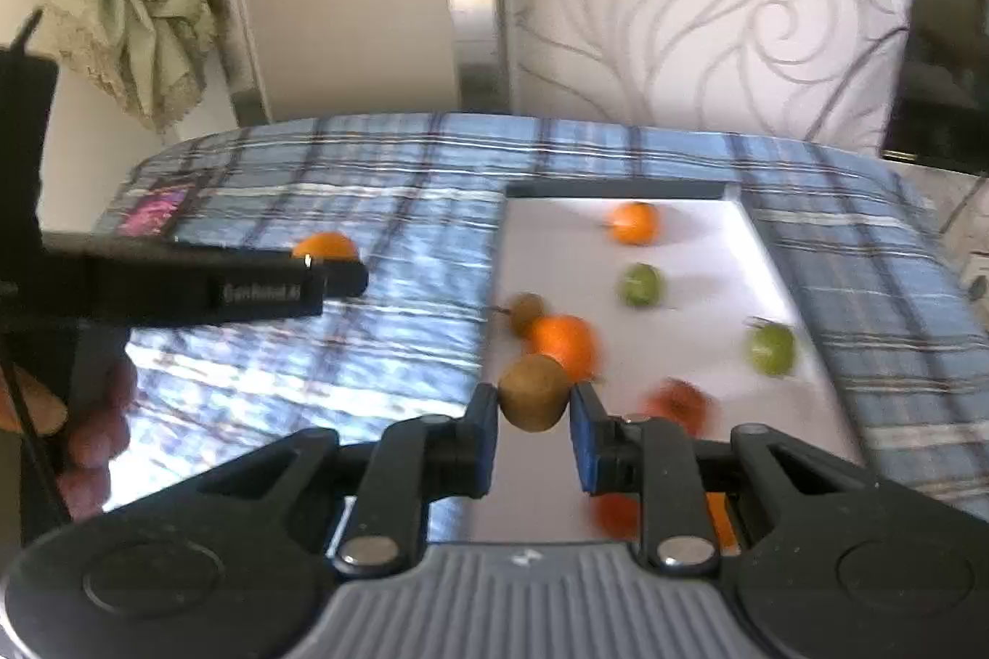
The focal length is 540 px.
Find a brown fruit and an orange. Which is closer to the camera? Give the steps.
Brown fruit: pixel (534, 386), depth ≈ 12.7 cm
Orange: pixel (635, 218), depth ≈ 36.7 cm
Compare the depths: 12.7 < 36.7
Closer to the camera: brown fruit
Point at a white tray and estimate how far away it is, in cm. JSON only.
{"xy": [555, 248], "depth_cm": 37.5}
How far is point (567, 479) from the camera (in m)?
0.23
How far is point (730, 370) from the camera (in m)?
0.28
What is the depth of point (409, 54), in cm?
59.0
